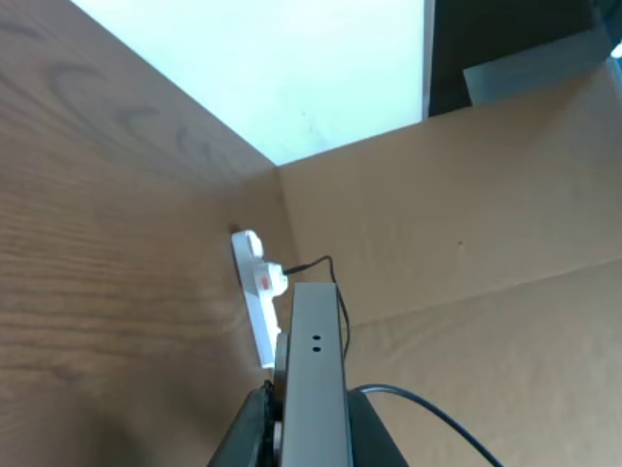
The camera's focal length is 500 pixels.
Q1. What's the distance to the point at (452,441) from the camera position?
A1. 103.2 centimeters.

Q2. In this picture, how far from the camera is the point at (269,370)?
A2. 76.5 centimeters.

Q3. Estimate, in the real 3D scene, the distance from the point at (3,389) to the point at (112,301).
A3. 13.5 centimeters.

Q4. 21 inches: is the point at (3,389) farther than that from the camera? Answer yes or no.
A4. No.

